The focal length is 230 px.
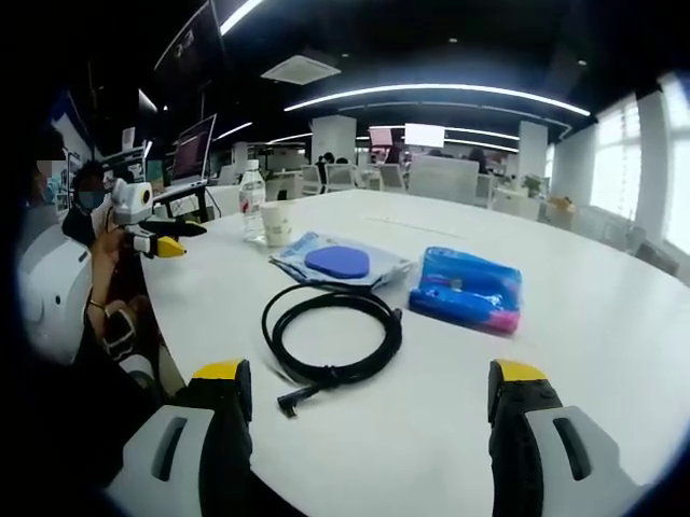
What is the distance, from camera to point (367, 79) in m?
3.069

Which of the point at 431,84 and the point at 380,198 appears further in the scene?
the point at 431,84

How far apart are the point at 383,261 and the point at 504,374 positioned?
27.3cm

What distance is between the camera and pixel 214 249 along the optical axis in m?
0.419

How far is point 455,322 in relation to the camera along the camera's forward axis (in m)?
0.236

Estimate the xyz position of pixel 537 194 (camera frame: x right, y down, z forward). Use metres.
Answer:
(2.559, -1.011, 2.566)

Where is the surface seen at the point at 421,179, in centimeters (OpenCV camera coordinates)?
(38.3, -56.7, 145.3)

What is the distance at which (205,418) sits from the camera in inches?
4.38

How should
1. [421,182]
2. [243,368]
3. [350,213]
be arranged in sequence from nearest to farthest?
[243,368], [350,213], [421,182]

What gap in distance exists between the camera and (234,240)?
18.33 inches

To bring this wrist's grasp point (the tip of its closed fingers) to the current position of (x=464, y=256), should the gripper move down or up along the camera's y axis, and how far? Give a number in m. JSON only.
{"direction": "up", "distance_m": 0.062}

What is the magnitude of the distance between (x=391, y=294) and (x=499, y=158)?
5.476 meters

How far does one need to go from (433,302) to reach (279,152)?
5.457 metres

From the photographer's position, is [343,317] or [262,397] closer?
[262,397]

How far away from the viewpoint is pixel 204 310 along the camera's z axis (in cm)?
23.3

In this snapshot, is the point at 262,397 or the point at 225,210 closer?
the point at 262,397

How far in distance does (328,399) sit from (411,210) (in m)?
0.728

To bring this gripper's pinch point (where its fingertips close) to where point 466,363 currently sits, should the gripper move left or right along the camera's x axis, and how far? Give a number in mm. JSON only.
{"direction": "right", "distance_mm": 83}

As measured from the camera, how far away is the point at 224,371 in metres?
0.076

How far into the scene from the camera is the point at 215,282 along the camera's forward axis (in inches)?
11.64

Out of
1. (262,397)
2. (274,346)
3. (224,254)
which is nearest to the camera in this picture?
(262,397)

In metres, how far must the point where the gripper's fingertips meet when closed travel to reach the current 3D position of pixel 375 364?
0.052

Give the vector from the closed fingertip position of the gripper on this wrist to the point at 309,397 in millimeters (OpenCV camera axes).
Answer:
(-53, 49, 22)

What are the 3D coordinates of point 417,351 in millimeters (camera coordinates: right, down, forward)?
(50, 84, 200)

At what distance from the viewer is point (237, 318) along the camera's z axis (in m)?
0.229

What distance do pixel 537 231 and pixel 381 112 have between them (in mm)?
4889

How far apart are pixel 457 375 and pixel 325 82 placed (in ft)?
14.976
